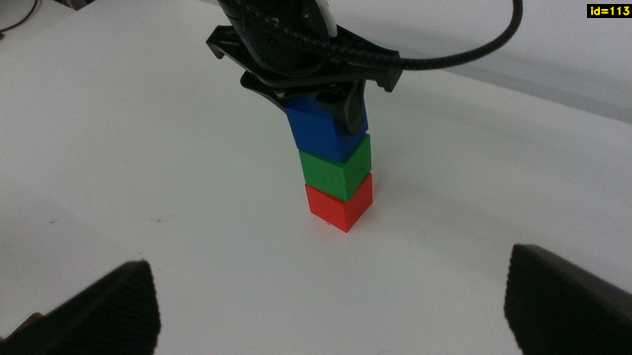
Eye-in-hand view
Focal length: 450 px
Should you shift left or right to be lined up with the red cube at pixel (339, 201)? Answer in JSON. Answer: {"result": "right"}
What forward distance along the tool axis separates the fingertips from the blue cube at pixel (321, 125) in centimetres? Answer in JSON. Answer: {"result_cm": 25.9}
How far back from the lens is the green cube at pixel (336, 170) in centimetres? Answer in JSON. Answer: {"result_cm": 40.3}
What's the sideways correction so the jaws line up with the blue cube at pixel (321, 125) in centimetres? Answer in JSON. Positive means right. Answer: {"right_cm": -0.2}
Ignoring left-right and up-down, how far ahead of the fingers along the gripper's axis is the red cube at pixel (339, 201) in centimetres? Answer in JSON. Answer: {"result_cm": 30.5}
